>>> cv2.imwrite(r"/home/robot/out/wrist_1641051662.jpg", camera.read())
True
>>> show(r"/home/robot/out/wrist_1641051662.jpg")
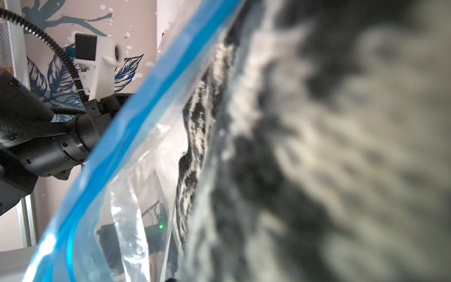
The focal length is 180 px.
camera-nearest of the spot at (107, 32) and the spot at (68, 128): The spot at (68, 128)
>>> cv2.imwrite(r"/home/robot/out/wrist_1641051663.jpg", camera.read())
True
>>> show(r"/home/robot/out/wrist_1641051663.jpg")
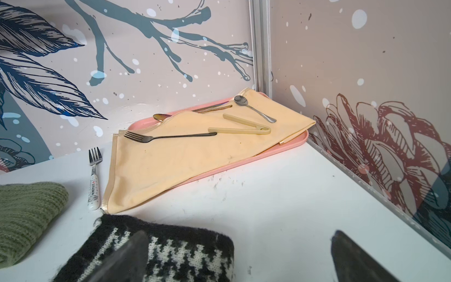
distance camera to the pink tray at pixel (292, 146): 351 millimeters
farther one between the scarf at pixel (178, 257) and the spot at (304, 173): The spot at (304, 173)
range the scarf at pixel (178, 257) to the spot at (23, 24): 514 millimeters
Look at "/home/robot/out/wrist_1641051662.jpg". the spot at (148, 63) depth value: 682 millimeters
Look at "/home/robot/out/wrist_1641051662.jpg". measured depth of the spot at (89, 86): 245 millimeters
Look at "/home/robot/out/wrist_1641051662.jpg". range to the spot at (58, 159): 241 millimeters
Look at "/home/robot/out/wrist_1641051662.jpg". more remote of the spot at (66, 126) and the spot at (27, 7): The spot at (27, 7)
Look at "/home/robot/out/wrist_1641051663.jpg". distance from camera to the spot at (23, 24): 381 millimeters
